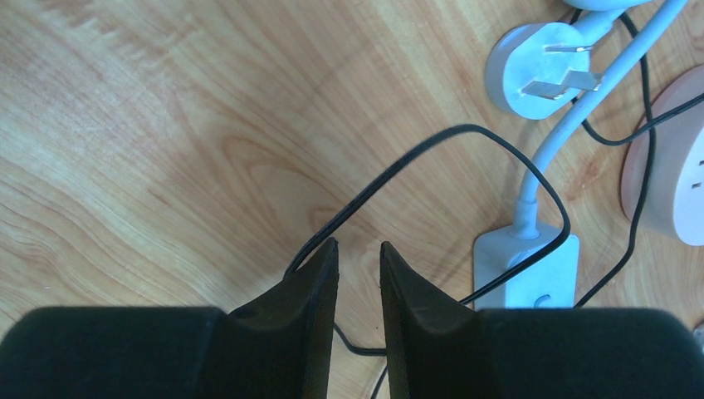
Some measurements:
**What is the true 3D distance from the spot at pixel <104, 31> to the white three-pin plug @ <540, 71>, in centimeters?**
14.8 centimeters

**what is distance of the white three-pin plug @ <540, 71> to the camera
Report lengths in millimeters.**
138 millimeters

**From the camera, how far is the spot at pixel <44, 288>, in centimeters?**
11.8 centimeters

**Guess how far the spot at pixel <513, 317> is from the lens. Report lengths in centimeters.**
3.4 centimeters

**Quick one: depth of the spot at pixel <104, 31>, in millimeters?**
101 millimeters

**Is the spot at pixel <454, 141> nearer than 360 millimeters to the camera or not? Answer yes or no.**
Yes

